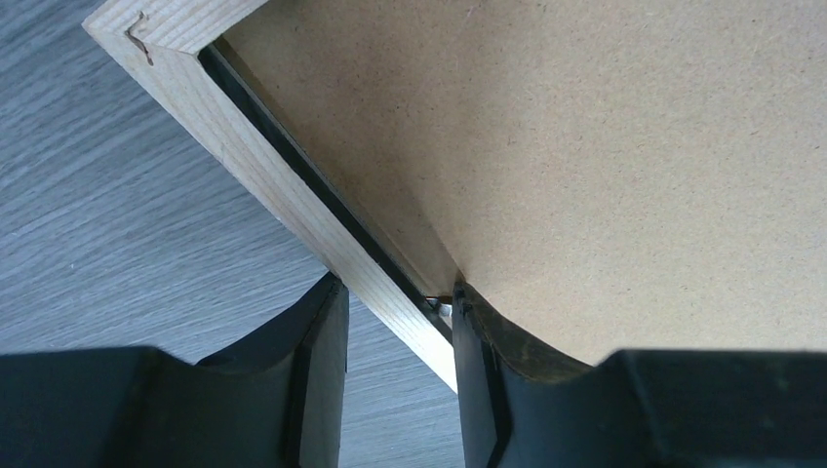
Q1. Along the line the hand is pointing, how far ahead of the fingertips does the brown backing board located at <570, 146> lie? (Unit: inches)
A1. 0.4 in

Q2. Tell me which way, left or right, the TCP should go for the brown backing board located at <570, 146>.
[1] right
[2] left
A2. 1

